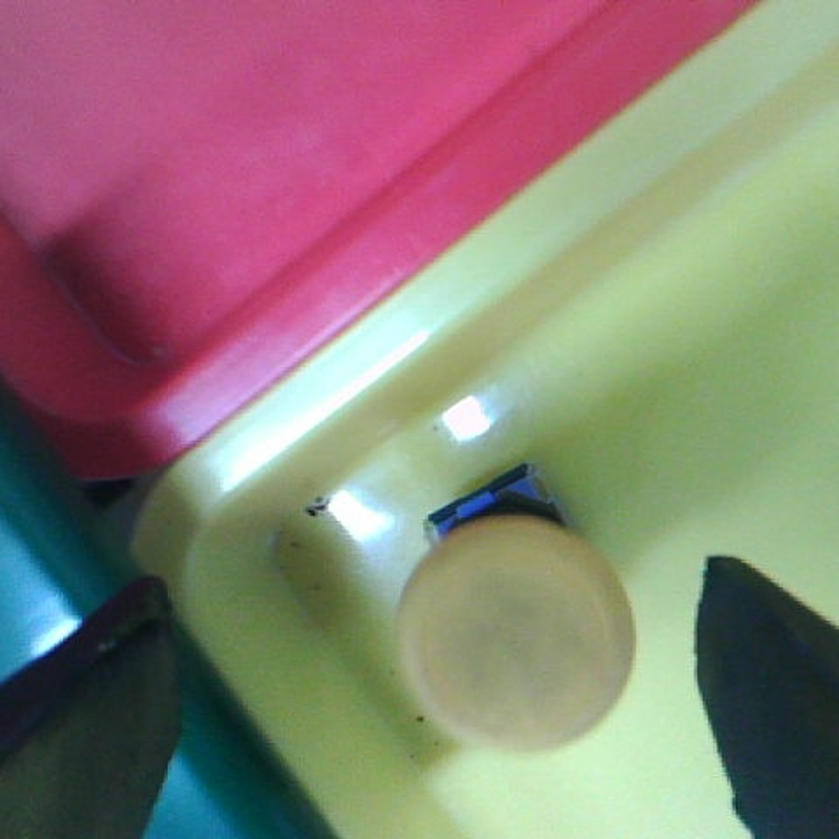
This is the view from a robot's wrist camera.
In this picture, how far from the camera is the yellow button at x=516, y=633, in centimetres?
13.7
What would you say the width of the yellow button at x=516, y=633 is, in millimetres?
37
